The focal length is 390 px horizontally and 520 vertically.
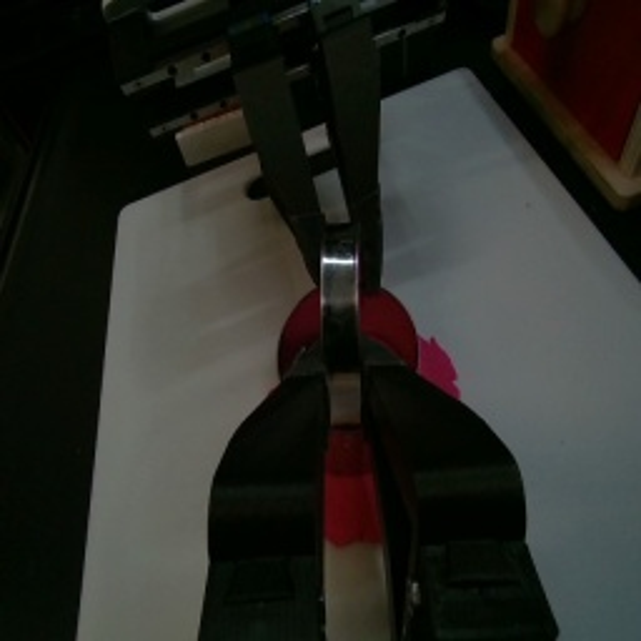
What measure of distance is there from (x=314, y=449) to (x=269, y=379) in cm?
10.5

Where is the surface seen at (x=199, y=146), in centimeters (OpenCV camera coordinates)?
(-8.1, -8.7, 26.2)

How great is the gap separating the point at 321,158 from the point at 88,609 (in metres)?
0.208

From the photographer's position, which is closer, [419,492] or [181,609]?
[419,492]

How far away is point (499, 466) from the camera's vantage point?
0.073 m

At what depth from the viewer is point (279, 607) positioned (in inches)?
2.57

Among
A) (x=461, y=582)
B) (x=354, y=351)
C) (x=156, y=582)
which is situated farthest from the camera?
(x=156, y=582)

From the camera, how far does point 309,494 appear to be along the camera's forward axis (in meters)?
0.071

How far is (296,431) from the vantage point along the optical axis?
0.287 ft

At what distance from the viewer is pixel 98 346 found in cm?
20.7

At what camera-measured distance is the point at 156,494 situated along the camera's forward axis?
166 millimetres

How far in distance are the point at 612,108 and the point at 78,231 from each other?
1.016 ft

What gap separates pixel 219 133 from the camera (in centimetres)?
26.1

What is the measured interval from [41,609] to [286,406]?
0.135m

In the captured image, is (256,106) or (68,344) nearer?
(256,106)

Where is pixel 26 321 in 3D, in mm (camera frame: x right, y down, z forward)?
(-169, 1, 223)

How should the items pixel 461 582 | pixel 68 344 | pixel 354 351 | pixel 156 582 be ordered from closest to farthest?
pixel 461 582, pixel 354 351, pixel 156 582, pixel 68 344

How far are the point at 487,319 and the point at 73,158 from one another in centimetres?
29.5

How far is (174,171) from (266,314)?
12.1 cm

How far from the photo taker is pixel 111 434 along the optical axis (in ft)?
0.598

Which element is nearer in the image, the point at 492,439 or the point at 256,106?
the point at 492,439

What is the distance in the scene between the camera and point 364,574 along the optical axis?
143 mm

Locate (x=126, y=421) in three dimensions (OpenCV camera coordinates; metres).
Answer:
(-0.091, 0.036, 0.184)
